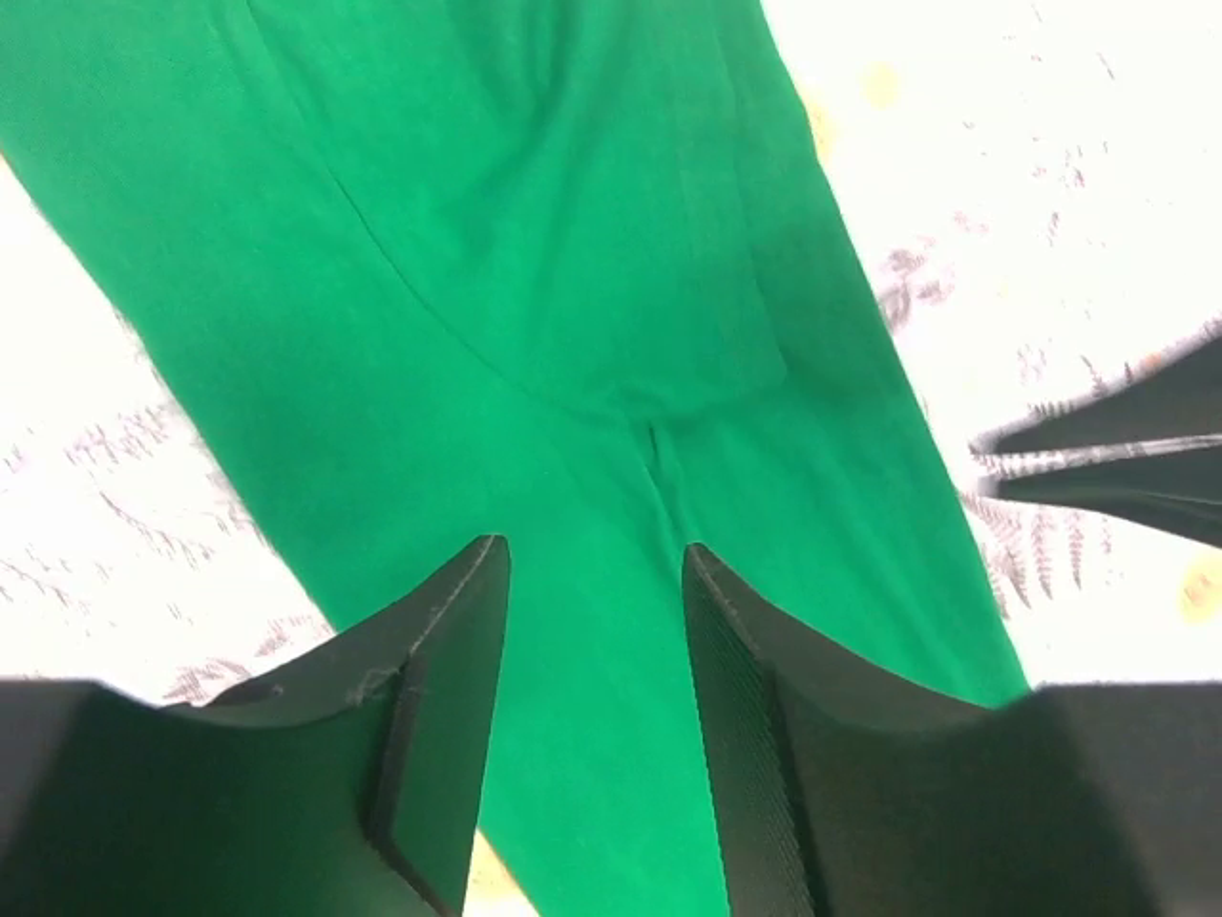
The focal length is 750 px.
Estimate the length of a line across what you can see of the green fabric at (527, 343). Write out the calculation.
Actual size ≈ 22.9 cm
Edge pixels: (262, 528), (809, 148)
Size in the image = √((809 - 262)² + (528 - 148)²) = 666 px
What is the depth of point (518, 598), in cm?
25.3
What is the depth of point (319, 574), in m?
0.23
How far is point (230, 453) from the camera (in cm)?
22.2
